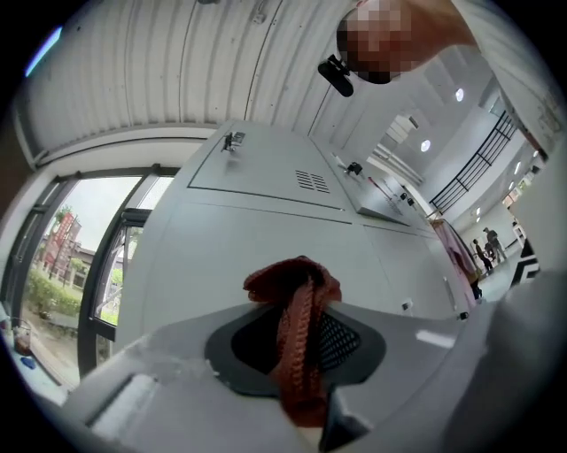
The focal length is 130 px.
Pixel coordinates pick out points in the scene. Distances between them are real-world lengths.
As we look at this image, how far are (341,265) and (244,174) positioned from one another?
195mm

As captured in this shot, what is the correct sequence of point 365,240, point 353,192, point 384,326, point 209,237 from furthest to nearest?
1. point 353,192
2. point 365,240
3. point 209,237
4. point 384,326

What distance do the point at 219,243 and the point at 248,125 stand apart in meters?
0.49

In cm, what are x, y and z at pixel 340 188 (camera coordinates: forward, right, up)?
(28.1, 12.0, 9.5)

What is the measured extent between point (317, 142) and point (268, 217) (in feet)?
1.62

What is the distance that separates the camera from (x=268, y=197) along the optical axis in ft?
0.60

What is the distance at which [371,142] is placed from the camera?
1.34 metres

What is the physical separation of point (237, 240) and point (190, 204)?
0.07 m

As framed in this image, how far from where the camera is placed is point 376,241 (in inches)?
8.08

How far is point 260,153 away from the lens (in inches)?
10.49

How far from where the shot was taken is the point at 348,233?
0.19 meters

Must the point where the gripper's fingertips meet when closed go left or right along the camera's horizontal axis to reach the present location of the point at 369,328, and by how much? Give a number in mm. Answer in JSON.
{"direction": "right", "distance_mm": 33}

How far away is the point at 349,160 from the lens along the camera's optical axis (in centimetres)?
46.4

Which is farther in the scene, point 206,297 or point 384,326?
point 206,297

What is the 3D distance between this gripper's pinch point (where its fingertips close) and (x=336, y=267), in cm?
6.2

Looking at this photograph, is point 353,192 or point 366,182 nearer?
point 353,192

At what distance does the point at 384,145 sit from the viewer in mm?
1197

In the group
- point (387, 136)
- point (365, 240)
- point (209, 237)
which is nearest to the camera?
point (209, 237)

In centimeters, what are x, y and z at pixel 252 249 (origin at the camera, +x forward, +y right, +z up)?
(12.8, -3.5, -1.9)

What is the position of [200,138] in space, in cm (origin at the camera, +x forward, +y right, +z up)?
(106.2, -88.2, 93.9)

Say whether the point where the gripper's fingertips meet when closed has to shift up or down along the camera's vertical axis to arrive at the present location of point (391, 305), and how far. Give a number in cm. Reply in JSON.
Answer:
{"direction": "down", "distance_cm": 4.6}

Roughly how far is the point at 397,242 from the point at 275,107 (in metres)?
1.56

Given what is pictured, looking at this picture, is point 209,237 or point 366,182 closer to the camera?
point 209,237

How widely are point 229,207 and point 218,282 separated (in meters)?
0.09

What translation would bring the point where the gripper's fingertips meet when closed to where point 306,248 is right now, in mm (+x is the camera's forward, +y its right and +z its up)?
(40, 13, 33)

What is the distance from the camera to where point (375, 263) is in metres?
0.17

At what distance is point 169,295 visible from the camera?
0.258 feet
